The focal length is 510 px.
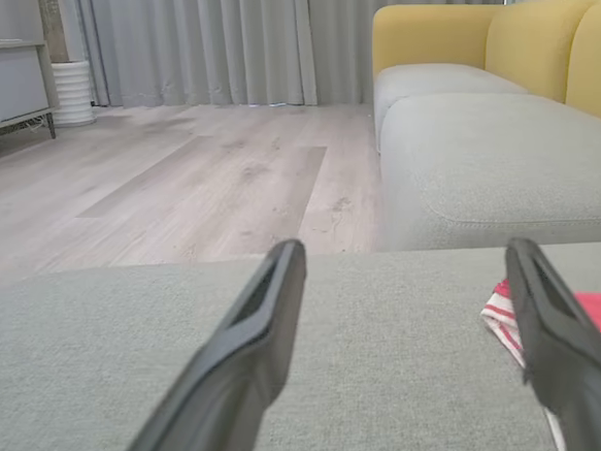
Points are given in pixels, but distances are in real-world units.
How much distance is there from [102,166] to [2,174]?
0.389 metres

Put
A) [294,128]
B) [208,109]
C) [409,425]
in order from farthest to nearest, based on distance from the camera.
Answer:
[208,109] > [294,128] > [409,425]

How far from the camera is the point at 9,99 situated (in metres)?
2.619

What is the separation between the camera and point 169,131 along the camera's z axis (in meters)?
3.019

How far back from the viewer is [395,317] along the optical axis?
35.3 centimetres

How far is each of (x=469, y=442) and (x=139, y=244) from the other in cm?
139.0

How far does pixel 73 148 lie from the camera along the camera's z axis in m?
2.715

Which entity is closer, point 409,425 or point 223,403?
point 223,403

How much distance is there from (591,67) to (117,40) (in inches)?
133.13

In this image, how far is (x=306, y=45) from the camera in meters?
3.609

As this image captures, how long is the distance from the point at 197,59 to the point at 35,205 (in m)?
2.208

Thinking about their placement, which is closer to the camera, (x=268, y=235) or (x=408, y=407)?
(x=408, y=407)

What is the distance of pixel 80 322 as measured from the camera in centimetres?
41.1

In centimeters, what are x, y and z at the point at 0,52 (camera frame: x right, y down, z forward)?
(-135.5, -79.7, 254.6)

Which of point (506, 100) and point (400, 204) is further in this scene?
point (506, 100)

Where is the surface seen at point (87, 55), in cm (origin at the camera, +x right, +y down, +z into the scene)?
(-149.8, -122.1, 389.0)

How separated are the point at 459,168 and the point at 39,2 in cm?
317.5

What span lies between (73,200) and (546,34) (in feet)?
5.854

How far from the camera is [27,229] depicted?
5.587 feet

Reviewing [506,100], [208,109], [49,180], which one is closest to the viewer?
[506,100]

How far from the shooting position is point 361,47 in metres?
3.610

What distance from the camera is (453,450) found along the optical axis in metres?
0.240

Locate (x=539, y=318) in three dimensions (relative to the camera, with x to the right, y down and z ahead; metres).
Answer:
(0.037, 0.015, 0.074)
